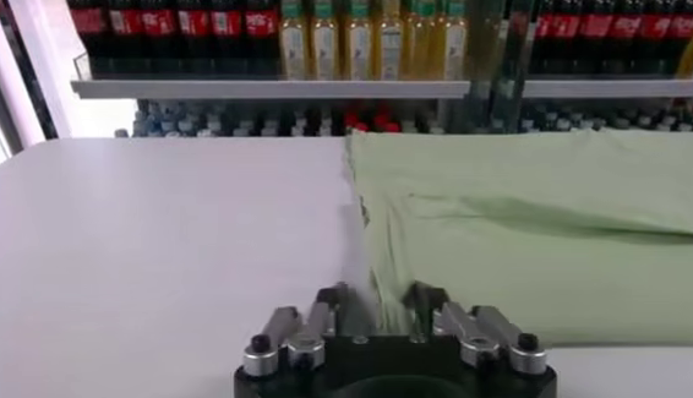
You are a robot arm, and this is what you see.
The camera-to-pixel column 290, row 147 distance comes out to 42.1 cm.
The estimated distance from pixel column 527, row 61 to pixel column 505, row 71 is 4.5 cm.
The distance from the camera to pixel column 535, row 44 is 92.0 cm.
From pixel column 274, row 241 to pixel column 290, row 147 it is 15.7 cm.
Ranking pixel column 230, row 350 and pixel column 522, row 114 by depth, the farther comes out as pixel column 522, row 114.
